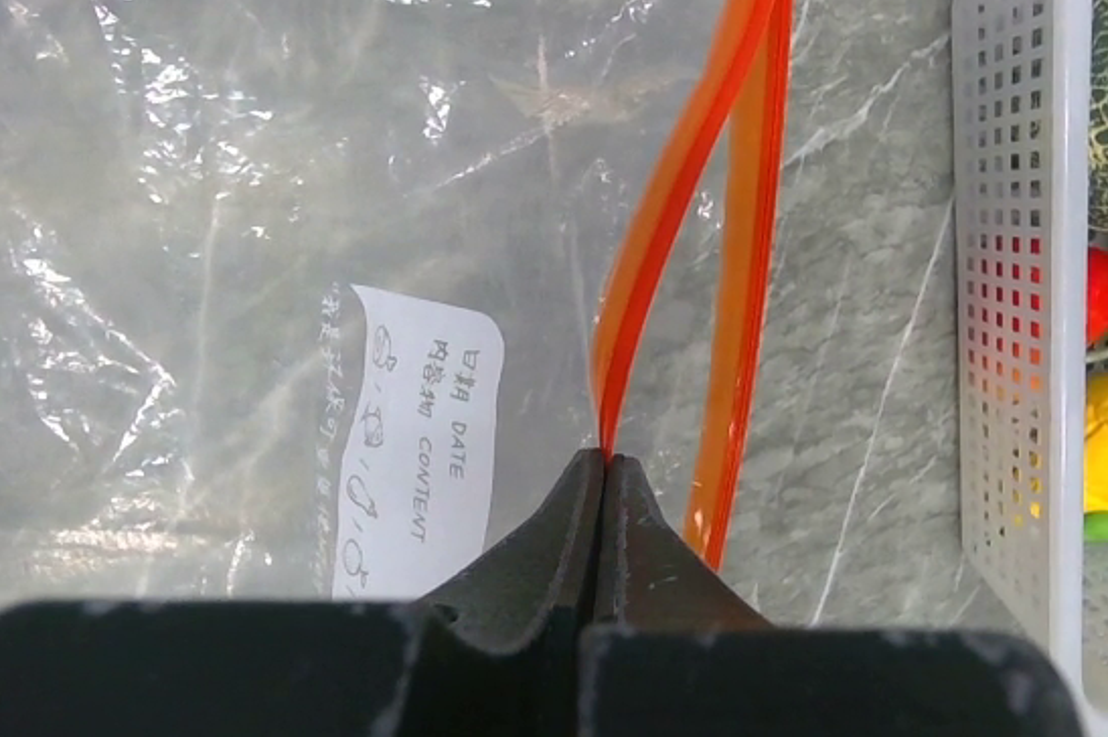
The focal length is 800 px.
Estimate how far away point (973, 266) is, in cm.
34.7
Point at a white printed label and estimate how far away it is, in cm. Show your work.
Position in the image: (414, 495)
Endpoints: (348, 442), (493, 454)
Apparent size = √((493 − 348)² + (454 − 442)²) = 145 px
Real size ≈ 5.6 cm
Distance from the camera = focal length × real size ÷ apparent size = 800 × 5.6 ÷ 145 = 30.9 cm
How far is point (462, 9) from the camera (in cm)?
28.8
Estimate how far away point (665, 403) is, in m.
0.339
